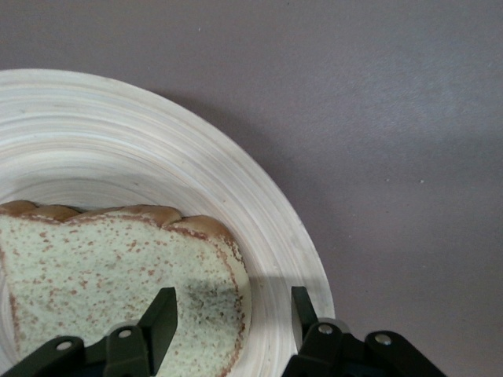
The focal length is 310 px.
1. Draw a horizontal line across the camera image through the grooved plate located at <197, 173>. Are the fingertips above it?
No.
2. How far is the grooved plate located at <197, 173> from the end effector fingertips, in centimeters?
7.1 cm.
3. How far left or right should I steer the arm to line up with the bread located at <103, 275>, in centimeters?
7.0 cm left.
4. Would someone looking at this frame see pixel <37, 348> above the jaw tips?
No.
